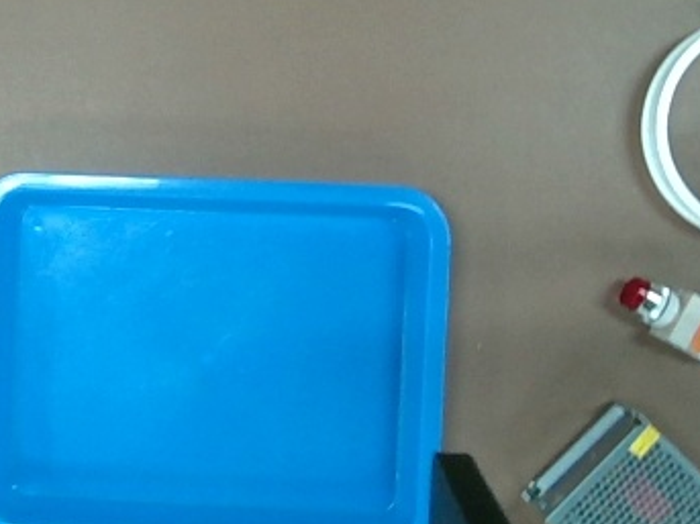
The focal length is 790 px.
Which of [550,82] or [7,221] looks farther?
[550,82]

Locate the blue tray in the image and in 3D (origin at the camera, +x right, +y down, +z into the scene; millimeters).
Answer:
(203, 192), at (-103, -49, 544)

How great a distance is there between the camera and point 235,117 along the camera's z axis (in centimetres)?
57.0

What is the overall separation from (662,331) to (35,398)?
0.456 meters

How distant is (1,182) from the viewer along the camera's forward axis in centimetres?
53.3

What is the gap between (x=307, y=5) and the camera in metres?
0.568

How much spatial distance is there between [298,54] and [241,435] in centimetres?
28.4

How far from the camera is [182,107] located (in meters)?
0.565

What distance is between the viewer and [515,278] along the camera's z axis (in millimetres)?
604

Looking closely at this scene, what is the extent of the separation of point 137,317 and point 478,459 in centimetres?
27.3

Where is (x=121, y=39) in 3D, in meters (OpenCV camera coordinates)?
(-0.168, -0.163, 0.555)

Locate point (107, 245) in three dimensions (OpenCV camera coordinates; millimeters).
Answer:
(-178, -12, 565)

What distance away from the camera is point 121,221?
1.852 ft

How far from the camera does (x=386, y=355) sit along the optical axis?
0.595m

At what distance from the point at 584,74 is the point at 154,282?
0.351m

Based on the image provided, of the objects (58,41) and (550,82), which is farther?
(550,82)

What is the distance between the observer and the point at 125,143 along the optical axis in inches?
22.16
